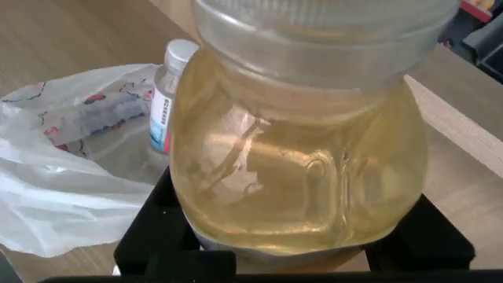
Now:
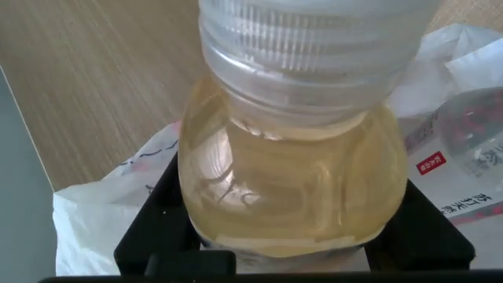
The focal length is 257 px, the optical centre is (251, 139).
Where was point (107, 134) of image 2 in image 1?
out of view
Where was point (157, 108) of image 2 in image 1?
[26, 85]
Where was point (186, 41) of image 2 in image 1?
[58, 42]
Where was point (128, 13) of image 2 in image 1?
[3, 15]
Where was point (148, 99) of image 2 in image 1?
[18, 79]
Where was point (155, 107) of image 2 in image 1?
[24, 84]
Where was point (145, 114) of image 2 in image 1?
[15, 88]
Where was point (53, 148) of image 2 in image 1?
out of view
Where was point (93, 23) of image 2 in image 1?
out of view
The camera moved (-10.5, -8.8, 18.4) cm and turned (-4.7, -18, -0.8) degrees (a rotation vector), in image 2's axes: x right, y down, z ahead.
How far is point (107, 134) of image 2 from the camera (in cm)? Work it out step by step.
In image 1: out of view, so can't triangulate
Depth by eye ≈ 26.5 cm
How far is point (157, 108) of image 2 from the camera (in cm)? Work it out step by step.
In image 1: (26, 85)
Lens distortion: small
Without the rotation = (26, 85) rotated by (4.7, 18, 0.8) degrees = (139, 72)
Shift in y = 72 - 108 = -36 px
Pixels from centre = 72 - 139 = -67 px
Depth = (focal length · move down - pixels from centre · move ahead) / shift = (257 · (-8.8) - (-67) · 18.4) / (-36) = (-2261.6 - (-1232.8)) / (-36) = -1028.8 / (-36) = 28.6 cm
